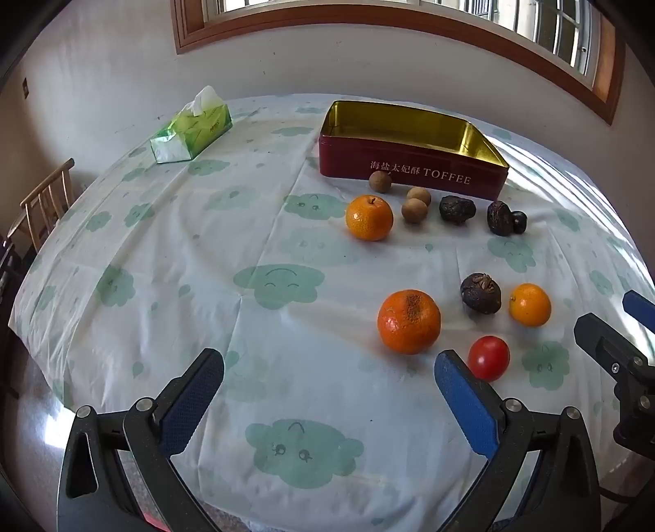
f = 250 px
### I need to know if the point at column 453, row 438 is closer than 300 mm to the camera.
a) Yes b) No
a) Yes

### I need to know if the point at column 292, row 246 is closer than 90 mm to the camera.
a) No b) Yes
a) No

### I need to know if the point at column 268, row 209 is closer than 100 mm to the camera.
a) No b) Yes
a) No

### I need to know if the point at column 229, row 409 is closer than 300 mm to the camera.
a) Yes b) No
a) Yes

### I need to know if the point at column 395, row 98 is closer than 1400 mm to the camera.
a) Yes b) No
a) Yes

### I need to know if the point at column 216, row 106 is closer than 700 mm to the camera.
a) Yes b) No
a) Yes

